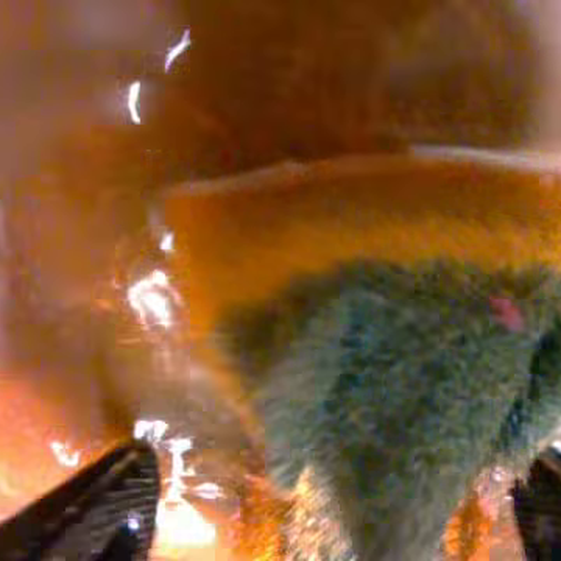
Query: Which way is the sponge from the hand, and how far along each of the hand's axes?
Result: Should be 1.2 cm right, 4.1 cm up and 1.3 cm back.
